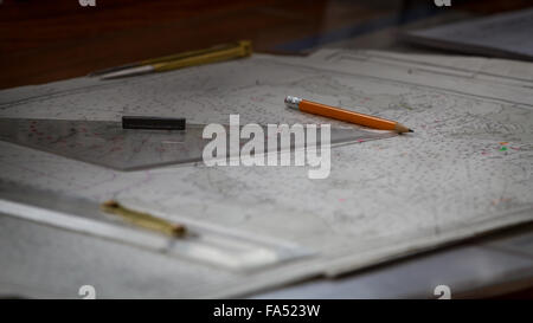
Operator: Camera distance of the orange pencil at x=345, y=115?
Robot: ~1.20 m
